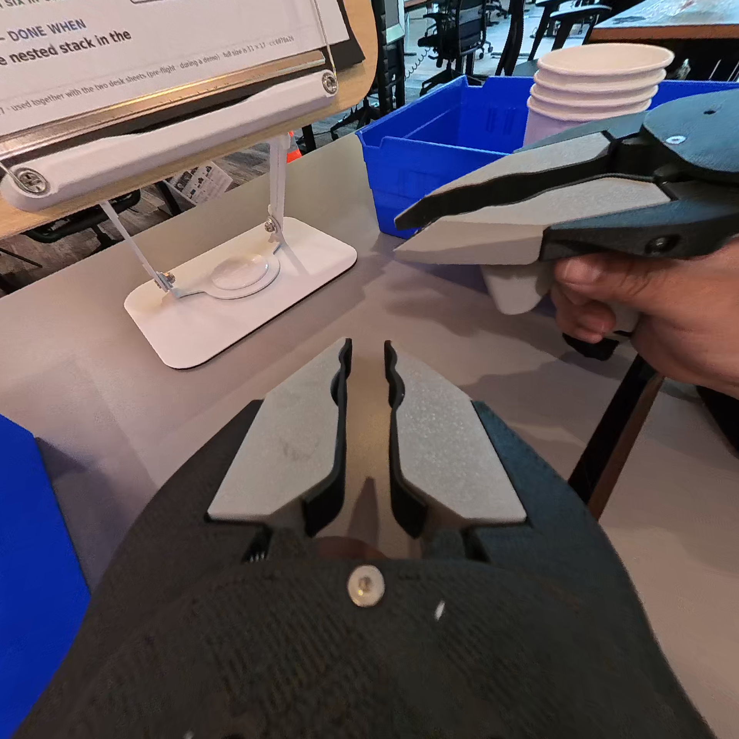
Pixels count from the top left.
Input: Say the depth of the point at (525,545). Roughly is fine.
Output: 6 cm
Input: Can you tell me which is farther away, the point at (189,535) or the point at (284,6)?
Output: The point at (284,6)
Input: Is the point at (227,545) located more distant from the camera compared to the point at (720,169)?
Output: No
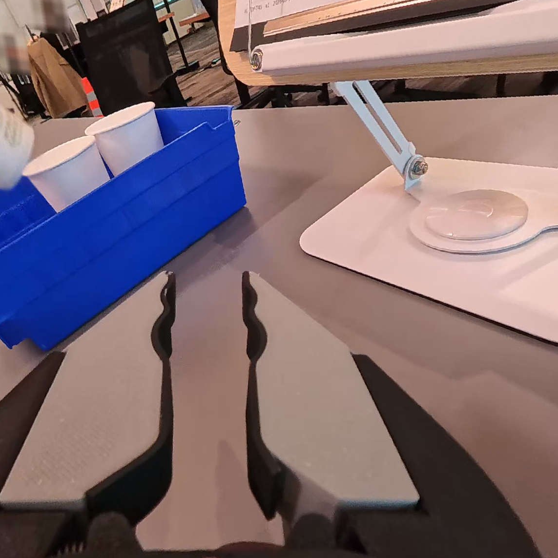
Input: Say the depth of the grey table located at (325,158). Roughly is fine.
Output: 49 cm
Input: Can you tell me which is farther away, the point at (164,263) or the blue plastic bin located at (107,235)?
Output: The point at (164,263)
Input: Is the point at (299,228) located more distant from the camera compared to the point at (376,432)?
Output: Yes
